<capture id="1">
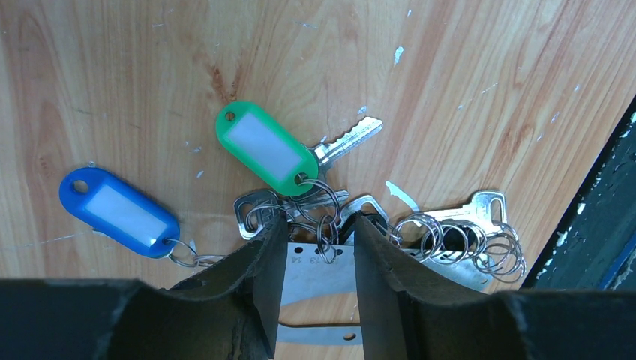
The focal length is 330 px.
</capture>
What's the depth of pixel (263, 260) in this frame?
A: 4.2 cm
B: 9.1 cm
B
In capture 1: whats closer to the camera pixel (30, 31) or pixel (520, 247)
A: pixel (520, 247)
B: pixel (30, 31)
B
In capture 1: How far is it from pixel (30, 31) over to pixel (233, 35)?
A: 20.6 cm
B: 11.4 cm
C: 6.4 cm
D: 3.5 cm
C
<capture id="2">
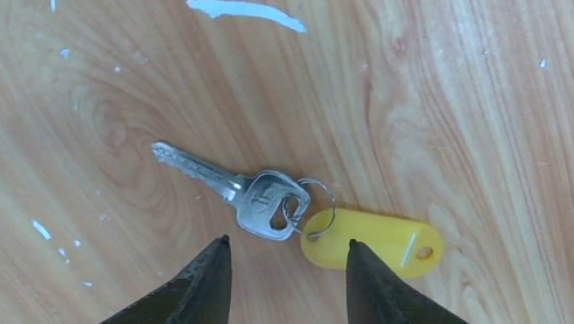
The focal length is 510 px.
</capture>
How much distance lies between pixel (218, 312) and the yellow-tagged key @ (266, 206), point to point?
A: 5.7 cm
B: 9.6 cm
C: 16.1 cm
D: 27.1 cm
A
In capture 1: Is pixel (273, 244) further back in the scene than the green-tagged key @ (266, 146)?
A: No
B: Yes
A
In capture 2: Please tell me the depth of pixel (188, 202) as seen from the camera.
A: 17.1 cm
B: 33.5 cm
A
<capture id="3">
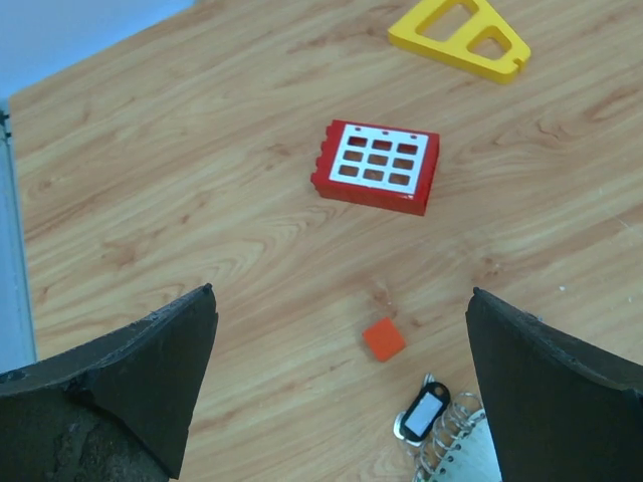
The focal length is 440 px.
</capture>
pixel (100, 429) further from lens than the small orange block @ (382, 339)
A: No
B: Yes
A
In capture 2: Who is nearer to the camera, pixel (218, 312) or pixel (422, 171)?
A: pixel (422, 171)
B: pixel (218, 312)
B
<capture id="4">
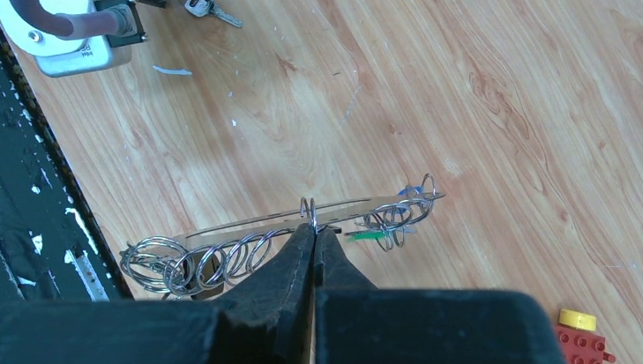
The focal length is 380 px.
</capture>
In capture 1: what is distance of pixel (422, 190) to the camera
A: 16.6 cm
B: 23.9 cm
A
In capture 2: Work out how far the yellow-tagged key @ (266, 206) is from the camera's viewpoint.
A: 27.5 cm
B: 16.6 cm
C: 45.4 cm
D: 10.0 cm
B
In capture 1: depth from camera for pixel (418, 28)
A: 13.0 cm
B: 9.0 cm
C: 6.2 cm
A
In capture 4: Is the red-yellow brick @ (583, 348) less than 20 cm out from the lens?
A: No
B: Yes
A
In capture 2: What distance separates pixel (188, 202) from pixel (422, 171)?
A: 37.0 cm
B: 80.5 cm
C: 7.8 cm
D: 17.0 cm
C
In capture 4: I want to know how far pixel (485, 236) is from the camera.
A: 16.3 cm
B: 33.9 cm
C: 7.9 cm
B
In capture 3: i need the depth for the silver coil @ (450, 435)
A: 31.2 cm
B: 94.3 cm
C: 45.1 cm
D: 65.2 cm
A
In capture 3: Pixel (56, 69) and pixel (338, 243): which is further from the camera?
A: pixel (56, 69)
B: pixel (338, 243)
A
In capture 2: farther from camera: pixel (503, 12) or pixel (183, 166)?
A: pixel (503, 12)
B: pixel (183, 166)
B
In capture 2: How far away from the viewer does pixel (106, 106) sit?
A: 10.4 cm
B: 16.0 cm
B
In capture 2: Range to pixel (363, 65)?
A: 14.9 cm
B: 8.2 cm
A
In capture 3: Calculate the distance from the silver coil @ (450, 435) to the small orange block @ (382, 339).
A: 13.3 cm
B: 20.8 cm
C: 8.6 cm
C
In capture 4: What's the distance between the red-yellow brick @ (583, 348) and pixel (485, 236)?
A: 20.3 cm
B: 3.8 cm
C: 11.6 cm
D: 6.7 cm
C
